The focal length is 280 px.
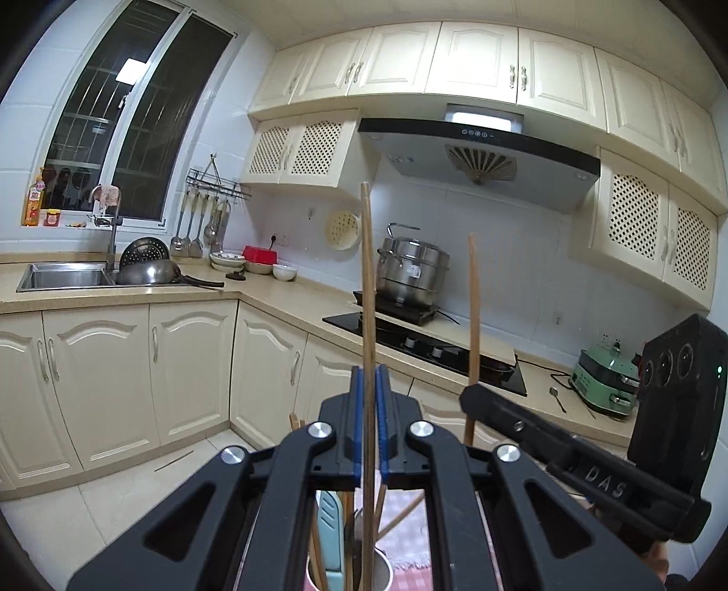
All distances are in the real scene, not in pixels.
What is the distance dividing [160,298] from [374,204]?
1.147 meters

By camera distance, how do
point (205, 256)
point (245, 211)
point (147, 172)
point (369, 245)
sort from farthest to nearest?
point (245, 211)
point (205, 256)
point (147, 172)
point (369, 245)

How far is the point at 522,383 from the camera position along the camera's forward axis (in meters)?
0.838

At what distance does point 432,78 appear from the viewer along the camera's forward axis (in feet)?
2.783

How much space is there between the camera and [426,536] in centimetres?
30.6

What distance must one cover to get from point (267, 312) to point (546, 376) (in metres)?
1.192

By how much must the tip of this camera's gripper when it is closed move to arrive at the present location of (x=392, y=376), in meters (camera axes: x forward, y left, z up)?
(0.718, -0.081, -0.189)

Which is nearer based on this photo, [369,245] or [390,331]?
[369,245]

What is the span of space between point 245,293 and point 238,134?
1058 mm

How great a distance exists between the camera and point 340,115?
1.167 meters

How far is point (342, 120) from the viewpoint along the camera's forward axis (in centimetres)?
116.4

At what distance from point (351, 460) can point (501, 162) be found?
1.132 m

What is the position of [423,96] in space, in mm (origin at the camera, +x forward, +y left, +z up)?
(893, -230, 846)

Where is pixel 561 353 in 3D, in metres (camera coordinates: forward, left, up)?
(1.088, -0.925, -0.232)

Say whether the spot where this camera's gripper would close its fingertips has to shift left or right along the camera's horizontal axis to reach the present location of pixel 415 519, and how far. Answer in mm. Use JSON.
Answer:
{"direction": "right", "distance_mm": 77}

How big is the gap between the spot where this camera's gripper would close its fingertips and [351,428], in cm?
4.9

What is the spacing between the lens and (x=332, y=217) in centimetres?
154.8

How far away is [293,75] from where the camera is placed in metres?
1.161

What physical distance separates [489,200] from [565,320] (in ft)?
2.245

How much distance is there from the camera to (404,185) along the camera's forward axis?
1384 millimetres

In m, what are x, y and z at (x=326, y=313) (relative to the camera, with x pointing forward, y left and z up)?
(1.146, 0.166, -0.037)

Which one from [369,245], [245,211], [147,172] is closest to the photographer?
[369,245]

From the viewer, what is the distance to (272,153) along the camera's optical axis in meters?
1.381

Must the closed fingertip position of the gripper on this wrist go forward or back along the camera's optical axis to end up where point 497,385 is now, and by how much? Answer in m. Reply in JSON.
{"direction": "forward", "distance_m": 0.654}

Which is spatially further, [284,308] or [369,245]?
[284,308]

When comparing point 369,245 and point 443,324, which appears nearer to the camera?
point 369,245

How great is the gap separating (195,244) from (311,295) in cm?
76.8
